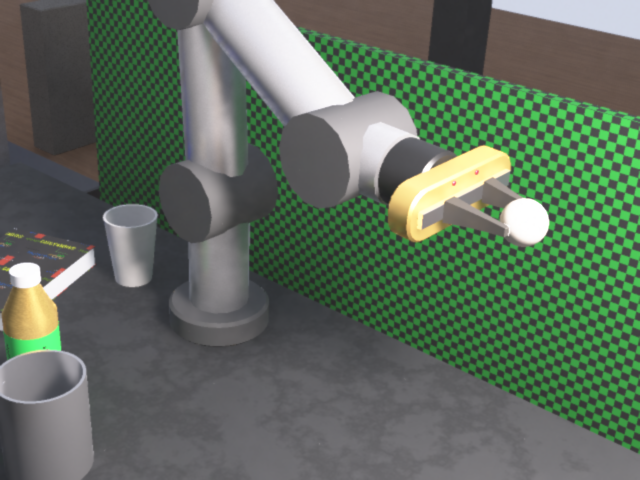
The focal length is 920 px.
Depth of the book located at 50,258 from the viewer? 127.2 centimeters
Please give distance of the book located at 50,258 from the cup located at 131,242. 12.8 centimeters
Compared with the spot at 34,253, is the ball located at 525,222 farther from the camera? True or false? false
